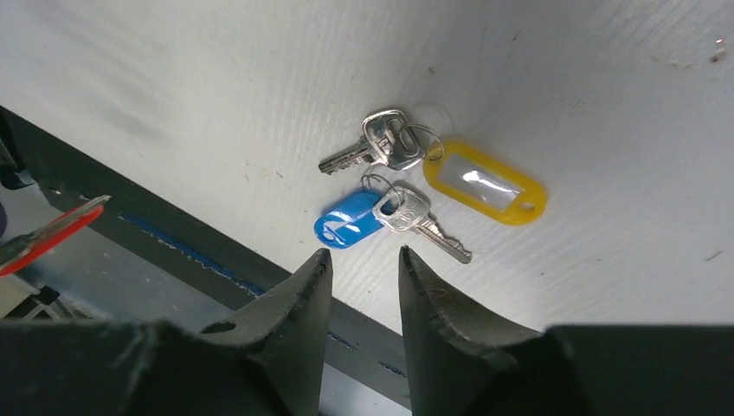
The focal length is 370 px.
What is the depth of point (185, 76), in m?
0.164
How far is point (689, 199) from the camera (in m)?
0.116
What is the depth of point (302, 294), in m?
0.093
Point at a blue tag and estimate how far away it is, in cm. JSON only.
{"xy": [344, 225], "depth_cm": 18.3}
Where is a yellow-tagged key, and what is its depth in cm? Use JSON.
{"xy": [470, 177], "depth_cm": 14.0}
